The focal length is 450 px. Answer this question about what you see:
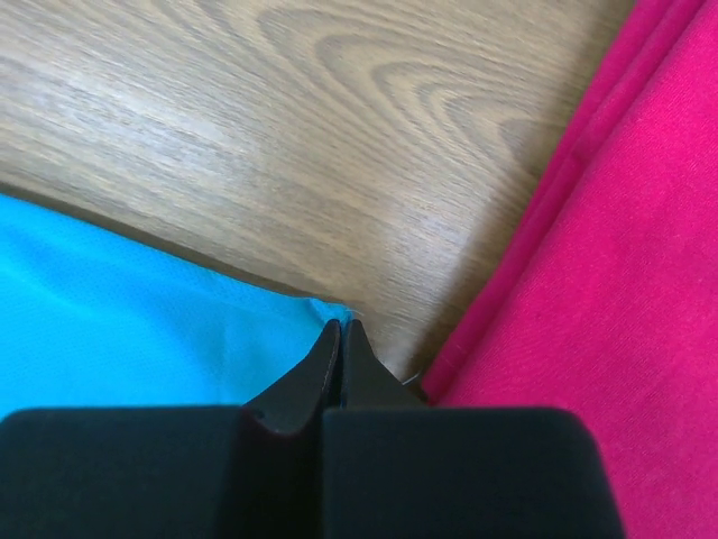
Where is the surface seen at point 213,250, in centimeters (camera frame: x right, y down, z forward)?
(-5.1, -0.8, 15.4)

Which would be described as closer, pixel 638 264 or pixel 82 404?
pixel 638 264

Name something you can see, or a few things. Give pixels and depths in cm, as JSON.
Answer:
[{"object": "crimson t-shirt", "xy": [607, 225], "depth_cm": 12.4}]

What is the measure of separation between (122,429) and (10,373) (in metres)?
0.162

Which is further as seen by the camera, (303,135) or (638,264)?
(303,135)

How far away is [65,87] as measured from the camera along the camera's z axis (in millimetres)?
141

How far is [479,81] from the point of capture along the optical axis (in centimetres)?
14.7

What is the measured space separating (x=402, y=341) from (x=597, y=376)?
0.065m

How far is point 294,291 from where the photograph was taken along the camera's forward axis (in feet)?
0.520

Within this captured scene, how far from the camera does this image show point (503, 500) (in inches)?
1.17

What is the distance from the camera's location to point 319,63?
0.143m

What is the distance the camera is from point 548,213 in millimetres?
137

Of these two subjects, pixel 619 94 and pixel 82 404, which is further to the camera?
pixel 82 404

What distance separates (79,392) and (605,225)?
18.1 cm

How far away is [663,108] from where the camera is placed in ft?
0.381

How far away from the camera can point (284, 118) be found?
0.480 ft

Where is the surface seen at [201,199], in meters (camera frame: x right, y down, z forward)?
(-0.054, -0.025, 0.150)
